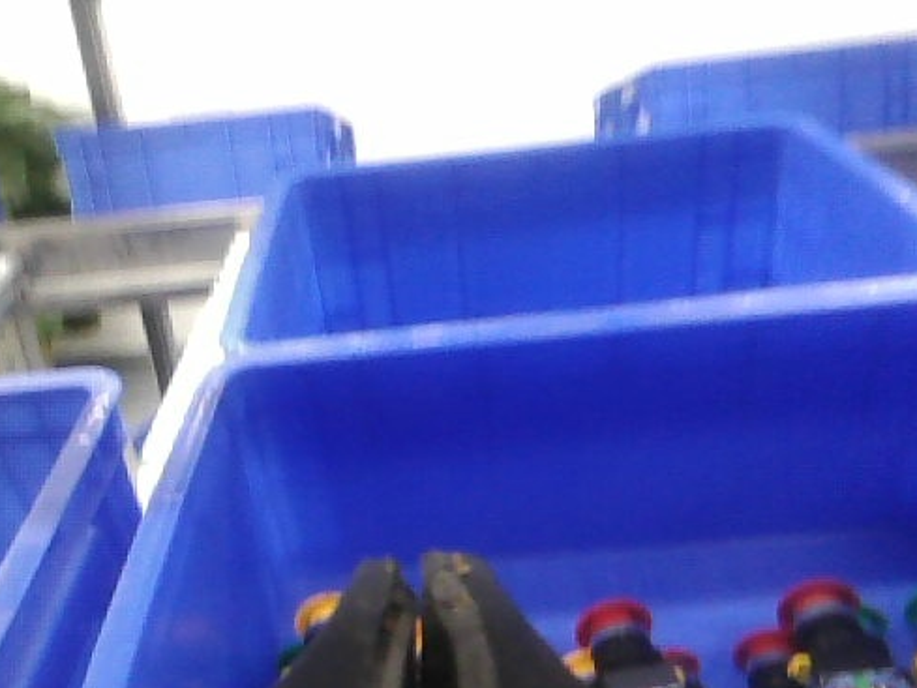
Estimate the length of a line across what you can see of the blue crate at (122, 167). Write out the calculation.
True span ≈ 47.0 cm
Opposite edges: (65, 172), (353, 149)
Apparent span = sqrt((353 - 65)^2 + (172 - 149)^2) = 289 px
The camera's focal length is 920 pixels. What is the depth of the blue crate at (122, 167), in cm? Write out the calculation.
Depth = focal length * true span / apparent span = 920 * 47.0 / 289 = 149.6 cm
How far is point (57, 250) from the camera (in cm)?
115.3
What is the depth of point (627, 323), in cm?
47.3
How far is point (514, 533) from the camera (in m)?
0.55
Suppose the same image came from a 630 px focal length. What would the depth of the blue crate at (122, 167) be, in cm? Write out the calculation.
Depth = focal length * true span / apparent span = 630 * 47.0 / 289 = 102.5 cm
